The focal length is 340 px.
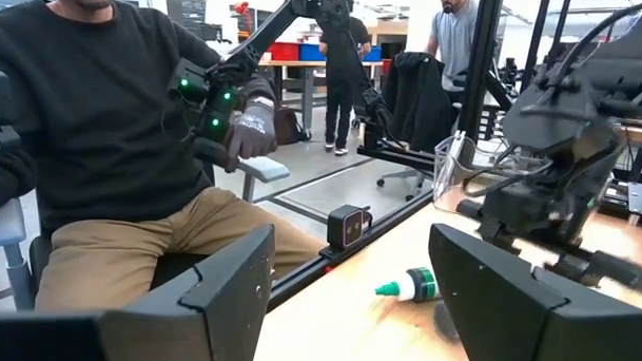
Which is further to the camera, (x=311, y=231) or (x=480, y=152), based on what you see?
(x=311, y=231)

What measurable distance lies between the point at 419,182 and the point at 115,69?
2.651m

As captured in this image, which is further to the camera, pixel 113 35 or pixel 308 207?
pixel 308 207

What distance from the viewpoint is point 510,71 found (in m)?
2.259

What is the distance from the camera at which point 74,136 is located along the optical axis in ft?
2.006

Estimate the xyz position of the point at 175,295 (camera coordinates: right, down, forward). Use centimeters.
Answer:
(-2.7, 2.1, 6.3)

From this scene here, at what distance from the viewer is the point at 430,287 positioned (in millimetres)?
351

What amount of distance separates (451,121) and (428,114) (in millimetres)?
214

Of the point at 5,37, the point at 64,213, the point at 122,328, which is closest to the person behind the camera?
the point at 122,328

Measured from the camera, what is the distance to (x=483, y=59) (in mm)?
681

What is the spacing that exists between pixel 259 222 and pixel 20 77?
519mm

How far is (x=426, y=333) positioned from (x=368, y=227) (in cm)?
19.6

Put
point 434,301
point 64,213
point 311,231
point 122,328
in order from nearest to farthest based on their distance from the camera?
point 122,328
point 434,301
point 64,213
point 311,231

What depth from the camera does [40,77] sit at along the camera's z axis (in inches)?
22.38

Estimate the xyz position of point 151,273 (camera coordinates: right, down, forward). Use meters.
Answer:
(-0.331, 0.182, 0.666)

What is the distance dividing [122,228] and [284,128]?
314.0 centimetres

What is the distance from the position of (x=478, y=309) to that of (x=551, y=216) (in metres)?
0.273

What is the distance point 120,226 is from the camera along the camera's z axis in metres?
0.676

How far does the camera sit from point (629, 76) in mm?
281

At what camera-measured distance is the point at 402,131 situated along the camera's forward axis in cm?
261.9

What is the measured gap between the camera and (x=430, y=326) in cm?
33.4

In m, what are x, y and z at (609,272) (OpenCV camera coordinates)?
(0.233, 0.074, 0.271)

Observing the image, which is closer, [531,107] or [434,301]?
[531,107]
